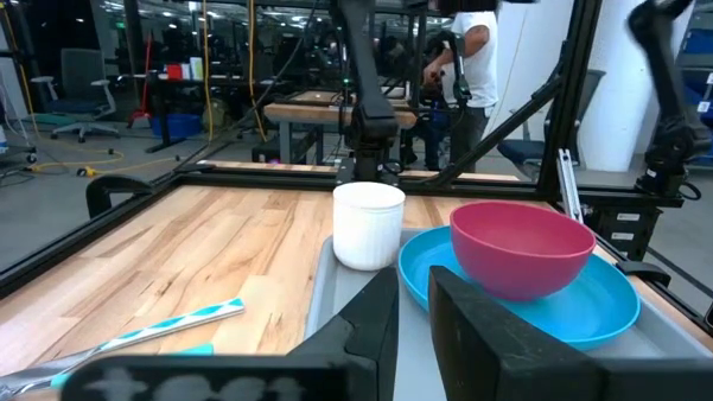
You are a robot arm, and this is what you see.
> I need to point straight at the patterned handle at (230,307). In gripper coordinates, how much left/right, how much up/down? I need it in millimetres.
In the gripper frame, pointing the fingers straight at the patterned handle at (230,307) calls for a shift of 161 millimetres left and 157 millimetres down.
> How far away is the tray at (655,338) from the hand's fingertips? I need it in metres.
Right now, the tray at (655,338) is 0.386 metres from the gripper tips.
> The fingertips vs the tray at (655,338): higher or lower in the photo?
In the photo, the fingertips appear higher than the tray at (655,338).
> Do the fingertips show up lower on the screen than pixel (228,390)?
No.
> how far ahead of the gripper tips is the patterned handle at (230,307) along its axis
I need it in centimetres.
The gripper's remaining advance to be level with the patterned handle at (230,307) is 22.7 centimetres.
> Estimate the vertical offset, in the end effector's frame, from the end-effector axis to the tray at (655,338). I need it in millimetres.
The TCP, moving up or down in the gripper frame to center on the tray at (655,338), needs to go 186 millimetres down.
